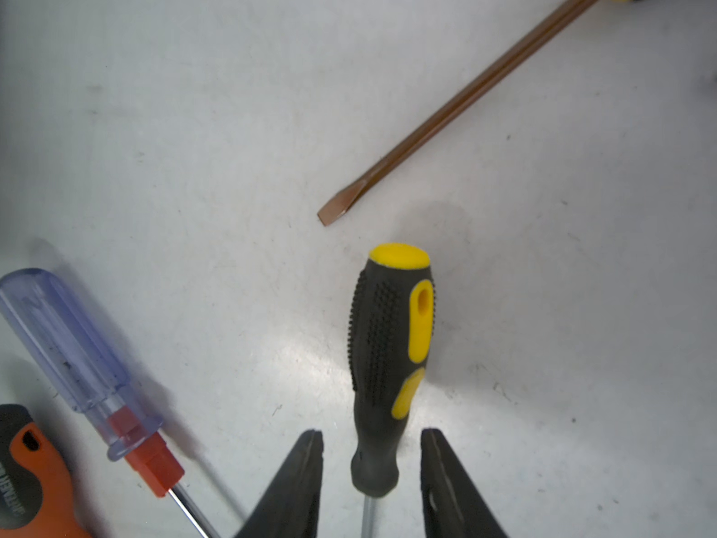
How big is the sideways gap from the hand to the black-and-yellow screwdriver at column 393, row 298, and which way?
Right 0.2 inches.
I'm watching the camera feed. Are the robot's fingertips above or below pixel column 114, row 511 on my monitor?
Above.
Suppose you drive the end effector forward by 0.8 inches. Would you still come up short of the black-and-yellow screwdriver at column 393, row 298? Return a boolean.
False
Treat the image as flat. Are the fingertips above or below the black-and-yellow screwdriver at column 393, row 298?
Below.
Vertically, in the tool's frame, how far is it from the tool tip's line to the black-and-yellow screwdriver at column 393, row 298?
Up 1.8 inches.
